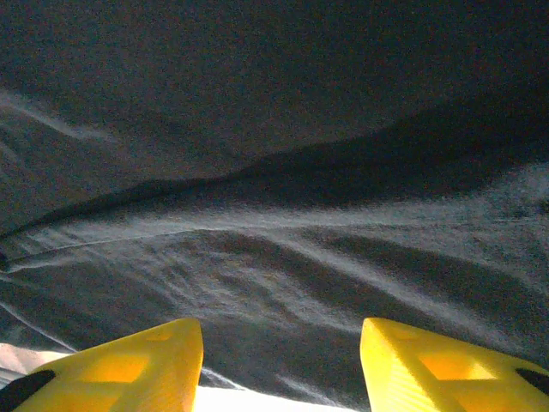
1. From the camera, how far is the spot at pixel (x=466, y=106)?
0.097 metres
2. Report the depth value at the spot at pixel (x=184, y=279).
0.191 metres
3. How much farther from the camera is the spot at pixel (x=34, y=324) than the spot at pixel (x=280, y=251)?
0.152 metres
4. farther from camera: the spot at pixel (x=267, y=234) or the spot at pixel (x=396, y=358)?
the spot at pixel (x=267, y=234)
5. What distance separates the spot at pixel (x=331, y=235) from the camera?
0.136 metres
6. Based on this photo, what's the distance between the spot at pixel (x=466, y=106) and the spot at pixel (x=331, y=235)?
0.065 metres
